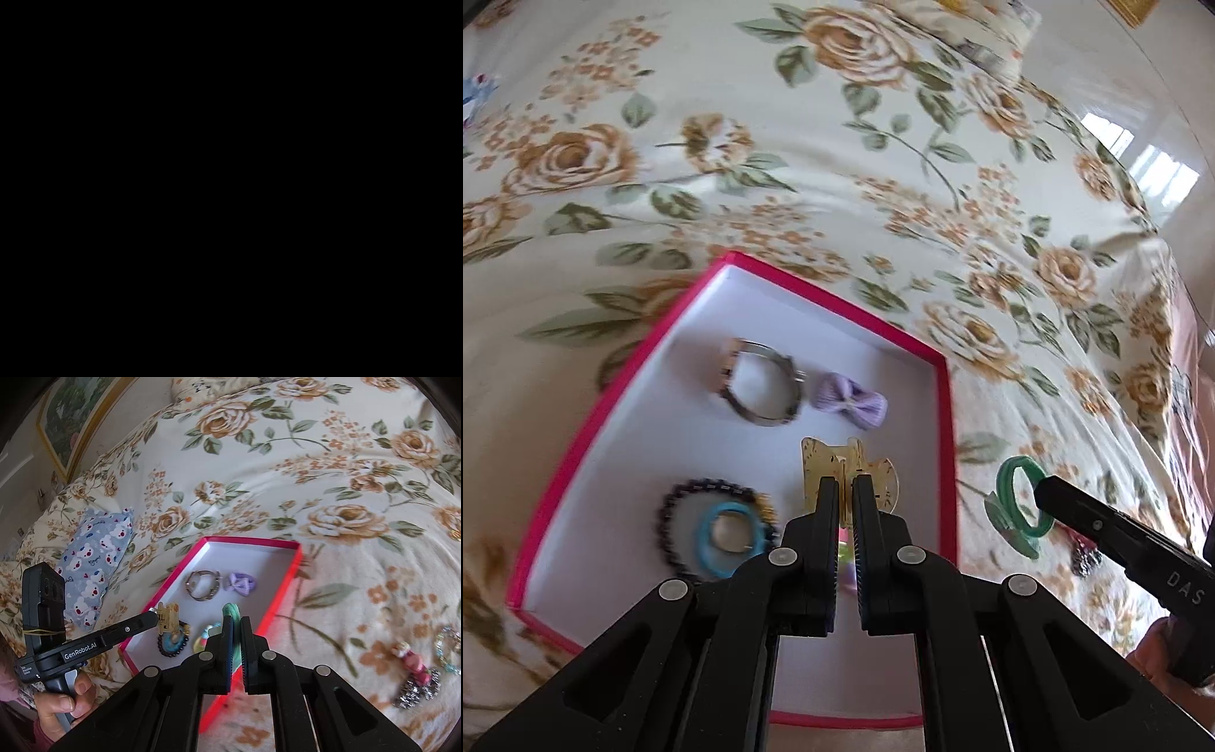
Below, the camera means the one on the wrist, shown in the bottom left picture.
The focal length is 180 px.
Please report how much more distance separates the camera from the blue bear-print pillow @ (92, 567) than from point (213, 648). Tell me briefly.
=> It's 16.5 inches farther away.
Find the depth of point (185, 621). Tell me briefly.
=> The depth is 10.3 inches.
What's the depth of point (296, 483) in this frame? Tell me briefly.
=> 14.8 inches or so.
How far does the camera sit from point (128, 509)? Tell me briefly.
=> 25.2 inches, roughly.
